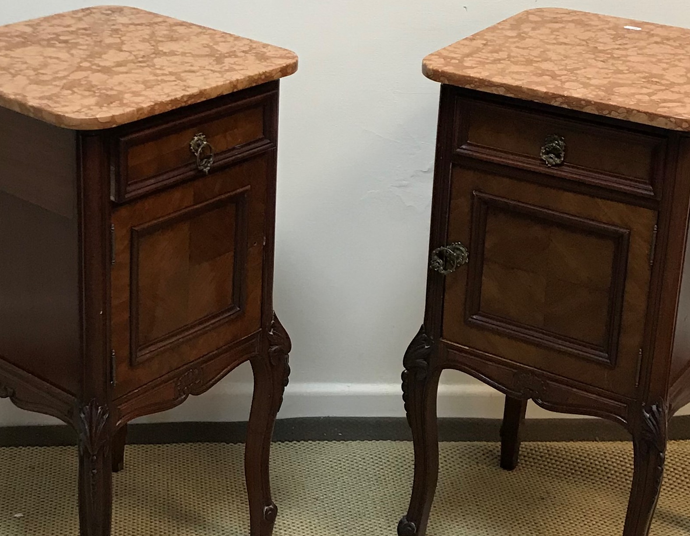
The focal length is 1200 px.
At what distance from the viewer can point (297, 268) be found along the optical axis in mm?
2326

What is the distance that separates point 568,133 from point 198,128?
1.66 ft

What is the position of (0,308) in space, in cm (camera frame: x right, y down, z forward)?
(-50, 6, 175)

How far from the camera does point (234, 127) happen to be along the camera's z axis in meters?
1.71

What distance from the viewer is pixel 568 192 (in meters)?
1.68

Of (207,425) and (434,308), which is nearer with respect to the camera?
(434,308)

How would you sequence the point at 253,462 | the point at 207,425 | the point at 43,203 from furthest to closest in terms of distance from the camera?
the point at 207,425 → the point at 253,462 → the point at 43,203

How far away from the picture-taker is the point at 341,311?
237cm

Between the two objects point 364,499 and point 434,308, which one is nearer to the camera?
point 434,308

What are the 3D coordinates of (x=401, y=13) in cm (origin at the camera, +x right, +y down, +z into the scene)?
(10, -45, 216)

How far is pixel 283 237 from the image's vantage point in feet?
7.55

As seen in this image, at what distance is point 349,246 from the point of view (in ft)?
7.63

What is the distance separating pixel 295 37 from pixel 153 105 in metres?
0.68

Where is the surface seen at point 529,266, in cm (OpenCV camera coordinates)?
(27, 0, 176)

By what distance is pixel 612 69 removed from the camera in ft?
5.64

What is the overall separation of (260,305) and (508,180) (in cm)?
44

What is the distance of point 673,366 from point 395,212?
0.72 meters

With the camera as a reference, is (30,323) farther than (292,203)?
No

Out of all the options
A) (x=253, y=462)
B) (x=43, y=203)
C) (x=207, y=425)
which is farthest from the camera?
(x=207, y=425)

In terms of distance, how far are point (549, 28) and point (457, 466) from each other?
0.89 m

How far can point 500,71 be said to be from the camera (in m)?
1.69

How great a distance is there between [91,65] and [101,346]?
39 centimetres

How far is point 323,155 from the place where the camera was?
7.37ft
